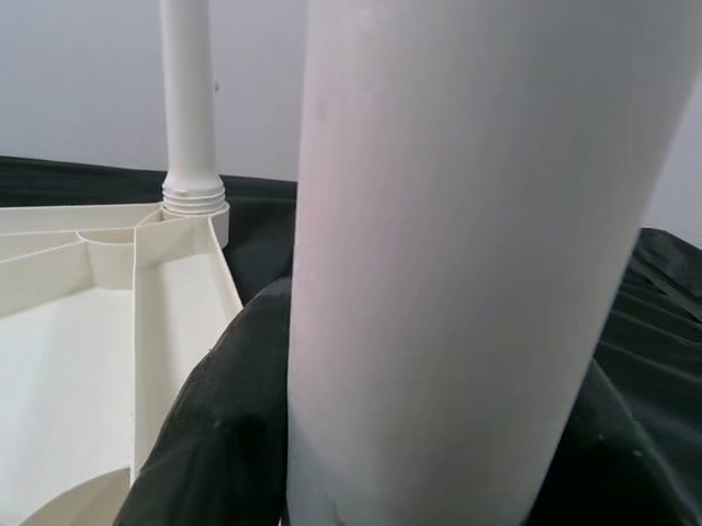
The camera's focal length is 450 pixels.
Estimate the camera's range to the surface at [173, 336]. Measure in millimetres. I'd say 295 mm.
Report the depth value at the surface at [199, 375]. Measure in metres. Close to 0.061 m.
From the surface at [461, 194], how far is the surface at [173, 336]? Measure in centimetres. Around 28.7 cm.
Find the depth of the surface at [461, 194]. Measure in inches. Roughly 1.8 in.
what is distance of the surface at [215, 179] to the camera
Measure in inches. It's about 14.9 in away.
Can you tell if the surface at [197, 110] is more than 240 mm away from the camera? yes
